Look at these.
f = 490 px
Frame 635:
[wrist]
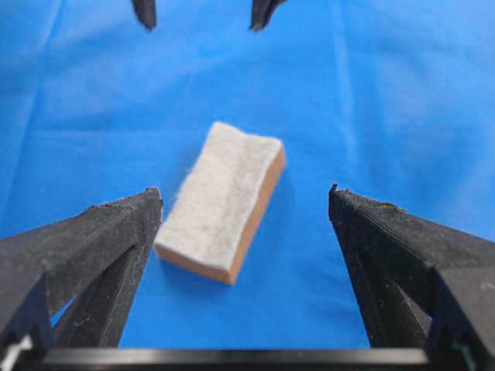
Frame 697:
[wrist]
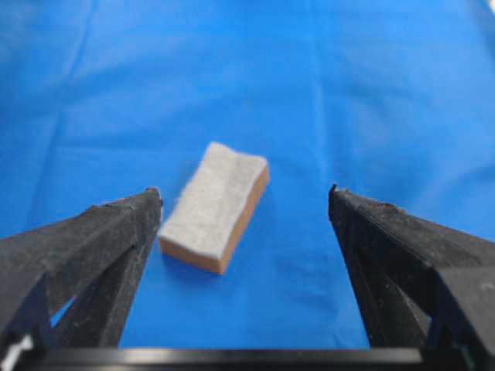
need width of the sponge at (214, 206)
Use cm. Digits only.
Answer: 6.2
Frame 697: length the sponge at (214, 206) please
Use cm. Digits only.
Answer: 10.8
